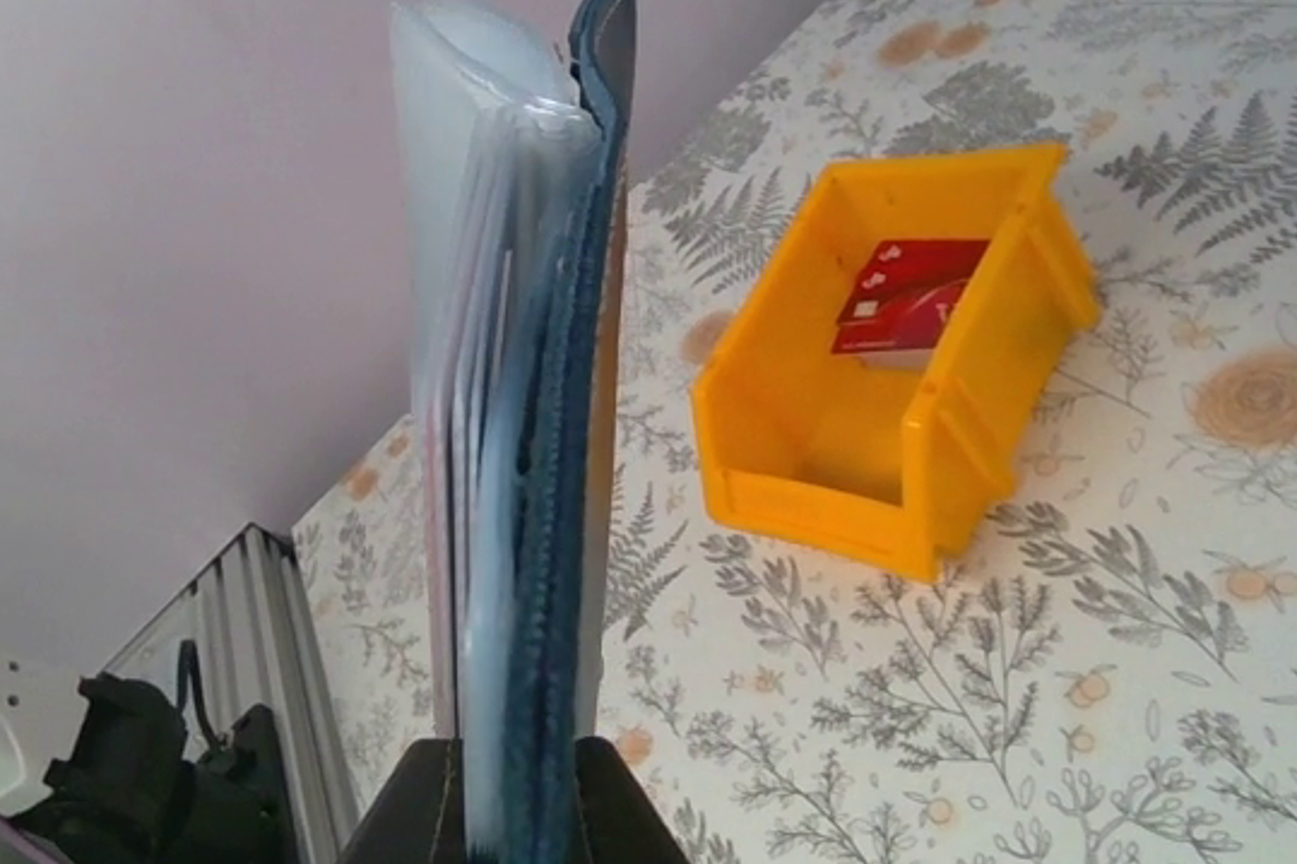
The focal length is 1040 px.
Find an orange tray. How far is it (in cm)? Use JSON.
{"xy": [857, 456], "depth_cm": 49.0}
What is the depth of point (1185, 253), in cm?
43.9
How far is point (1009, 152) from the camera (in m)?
0.431
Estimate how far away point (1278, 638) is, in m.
0.333
